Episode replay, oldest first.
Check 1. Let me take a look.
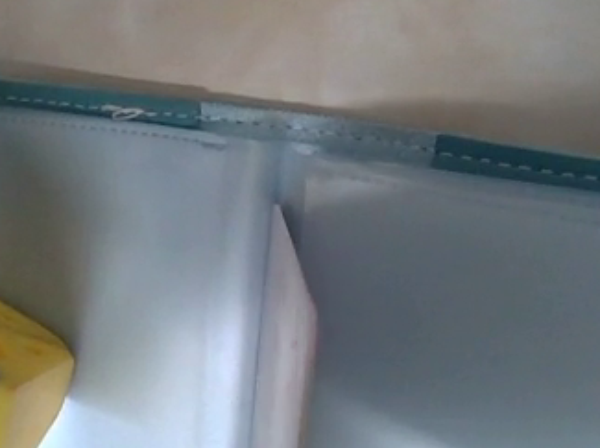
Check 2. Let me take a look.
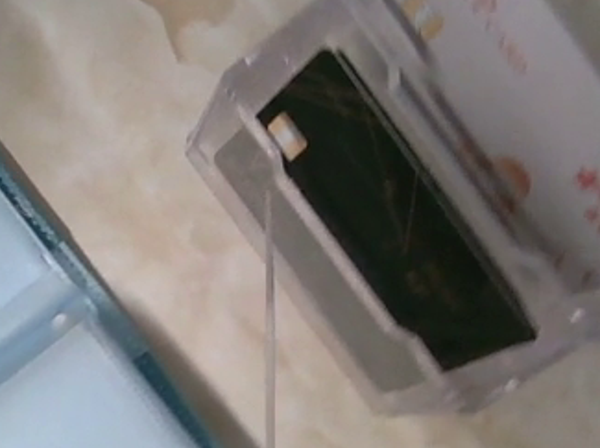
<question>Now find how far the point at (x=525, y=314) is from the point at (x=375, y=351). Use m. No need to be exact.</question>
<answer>0.06 m</answer>
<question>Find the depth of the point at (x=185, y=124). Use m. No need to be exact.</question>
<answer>0.22 m</answer>
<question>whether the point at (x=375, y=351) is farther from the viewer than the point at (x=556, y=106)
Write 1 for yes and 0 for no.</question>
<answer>1</answer>
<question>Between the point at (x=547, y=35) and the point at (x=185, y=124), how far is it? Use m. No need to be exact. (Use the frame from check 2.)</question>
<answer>0.11 m</answer>
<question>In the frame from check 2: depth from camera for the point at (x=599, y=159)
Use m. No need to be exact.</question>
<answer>0.17 m</answer>
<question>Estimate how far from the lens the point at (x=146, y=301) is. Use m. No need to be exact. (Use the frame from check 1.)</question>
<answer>0.14 m</answer>
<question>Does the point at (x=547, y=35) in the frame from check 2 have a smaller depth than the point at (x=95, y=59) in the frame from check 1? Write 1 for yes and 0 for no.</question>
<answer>0</answer>
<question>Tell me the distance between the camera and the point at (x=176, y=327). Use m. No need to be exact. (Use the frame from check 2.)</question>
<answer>0.22 m</answer>
